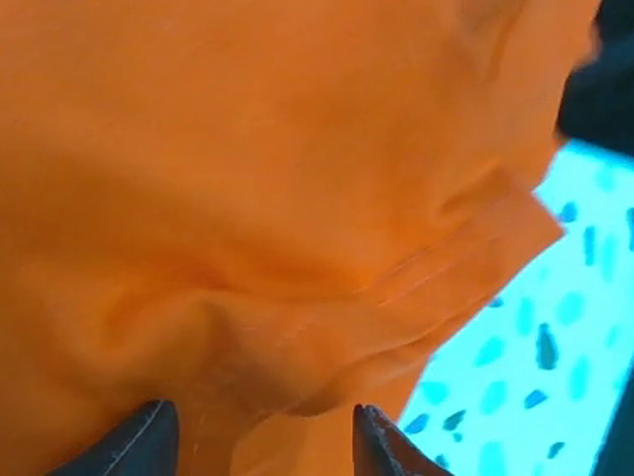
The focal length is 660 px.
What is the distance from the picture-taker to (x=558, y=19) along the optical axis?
20.4 centimetres

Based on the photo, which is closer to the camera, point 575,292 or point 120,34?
point 120,34

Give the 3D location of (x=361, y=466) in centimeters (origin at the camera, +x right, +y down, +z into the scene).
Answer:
(0.8, 4.3, 12.0)

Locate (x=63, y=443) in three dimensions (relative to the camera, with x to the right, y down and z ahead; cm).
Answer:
(-5.1, 4.1, 12.8)

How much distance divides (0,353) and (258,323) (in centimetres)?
5.4

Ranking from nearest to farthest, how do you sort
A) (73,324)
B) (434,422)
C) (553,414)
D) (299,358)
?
(73,324)
(299,358)
(434,422)
(553,414)

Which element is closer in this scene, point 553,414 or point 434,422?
point 434,422

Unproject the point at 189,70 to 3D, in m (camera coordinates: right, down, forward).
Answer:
(-0.028, -0.036, 0.146)

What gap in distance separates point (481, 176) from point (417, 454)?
107mm

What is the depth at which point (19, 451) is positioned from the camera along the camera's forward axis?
0.12 meters

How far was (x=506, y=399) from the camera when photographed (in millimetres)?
239

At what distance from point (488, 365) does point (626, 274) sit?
0.09 m

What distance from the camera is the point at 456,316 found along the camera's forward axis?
188 mm

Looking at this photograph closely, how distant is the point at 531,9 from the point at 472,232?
67mm

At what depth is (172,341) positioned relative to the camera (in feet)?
0.46

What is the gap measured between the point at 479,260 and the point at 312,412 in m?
0.07

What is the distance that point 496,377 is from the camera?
9.26 inches

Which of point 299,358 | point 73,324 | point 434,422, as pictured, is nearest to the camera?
point 73,324

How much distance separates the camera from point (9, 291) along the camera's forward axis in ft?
0.40

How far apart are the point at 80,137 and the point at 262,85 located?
0.05 metres

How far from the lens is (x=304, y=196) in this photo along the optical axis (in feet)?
0.53

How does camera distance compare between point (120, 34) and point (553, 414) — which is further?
point (553, 414)

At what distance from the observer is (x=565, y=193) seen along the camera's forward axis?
0.832ft
